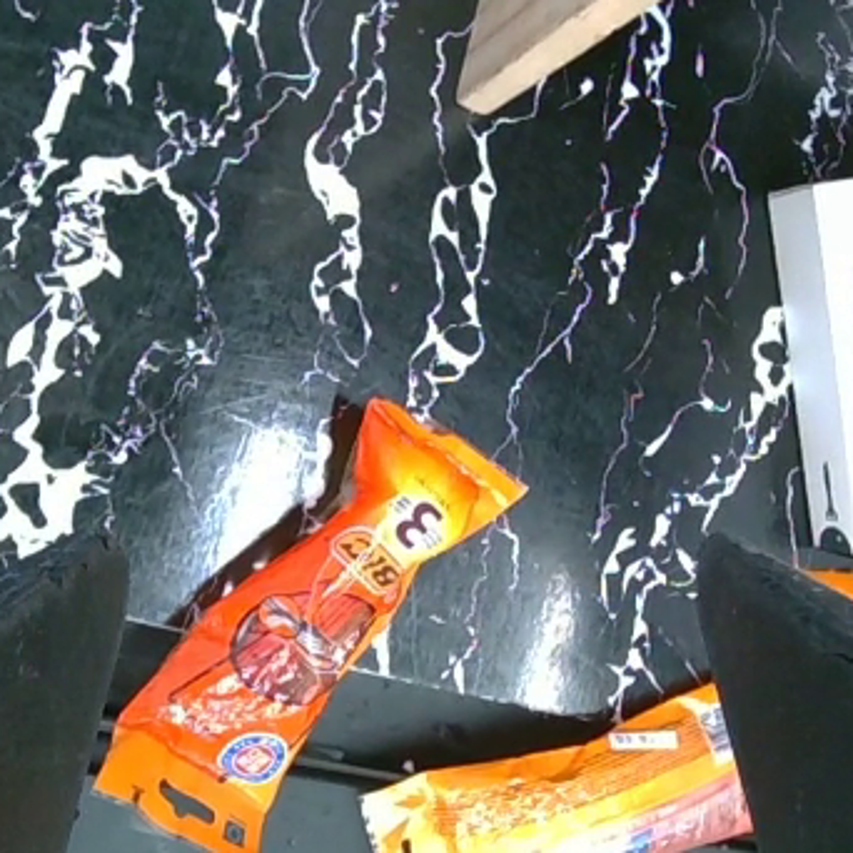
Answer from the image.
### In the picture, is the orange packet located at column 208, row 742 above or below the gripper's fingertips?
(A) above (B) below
B

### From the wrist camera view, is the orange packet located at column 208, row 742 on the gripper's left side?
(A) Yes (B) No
A

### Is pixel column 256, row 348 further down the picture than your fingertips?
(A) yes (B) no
B

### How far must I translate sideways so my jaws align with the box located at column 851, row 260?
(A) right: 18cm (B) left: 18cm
A

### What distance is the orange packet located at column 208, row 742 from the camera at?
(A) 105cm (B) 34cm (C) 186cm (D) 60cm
B

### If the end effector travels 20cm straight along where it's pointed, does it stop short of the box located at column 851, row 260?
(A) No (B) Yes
B

